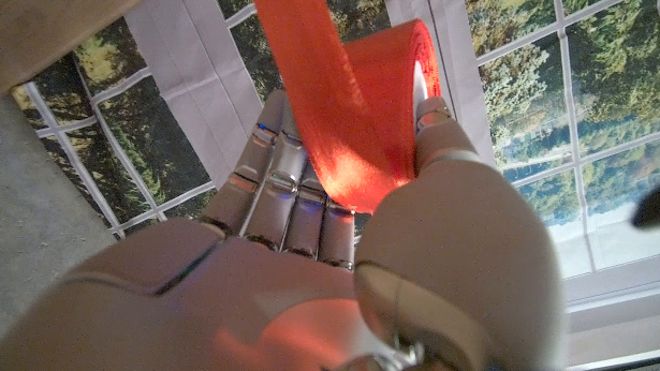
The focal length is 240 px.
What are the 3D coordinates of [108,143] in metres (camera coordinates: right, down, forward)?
(-0.405, -0.071, 0.450)

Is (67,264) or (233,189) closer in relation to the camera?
(233,189)

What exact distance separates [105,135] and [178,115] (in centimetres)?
14.6

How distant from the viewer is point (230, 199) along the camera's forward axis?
9.8 centimetres

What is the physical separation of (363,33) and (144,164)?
44.6 cm

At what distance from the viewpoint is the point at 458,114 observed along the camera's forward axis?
0.380m

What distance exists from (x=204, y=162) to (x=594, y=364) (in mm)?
867

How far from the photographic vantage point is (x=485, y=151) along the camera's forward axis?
15.46 inches

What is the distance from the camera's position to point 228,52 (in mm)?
399

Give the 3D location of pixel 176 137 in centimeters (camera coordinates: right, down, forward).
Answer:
(-27.8, -7.9, 44.3)

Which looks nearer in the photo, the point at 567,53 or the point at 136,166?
the point at 567,53

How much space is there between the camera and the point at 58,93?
1.491ft

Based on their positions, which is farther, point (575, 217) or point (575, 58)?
point (575, 217)

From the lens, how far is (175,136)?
44.3 centimetres

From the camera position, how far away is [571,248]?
41.7 cm

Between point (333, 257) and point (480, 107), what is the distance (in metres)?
0.382

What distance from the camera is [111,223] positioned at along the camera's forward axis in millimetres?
516
